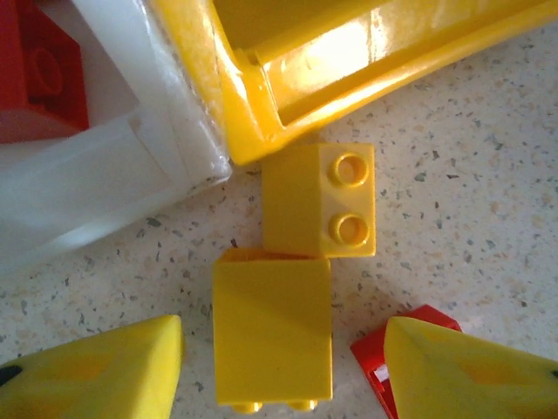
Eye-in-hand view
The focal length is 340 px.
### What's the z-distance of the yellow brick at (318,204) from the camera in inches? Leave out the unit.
3.7

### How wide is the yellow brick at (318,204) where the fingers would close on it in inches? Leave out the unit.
1.4

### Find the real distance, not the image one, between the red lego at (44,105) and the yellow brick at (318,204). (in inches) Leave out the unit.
3.3

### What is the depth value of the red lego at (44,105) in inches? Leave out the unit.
3.8

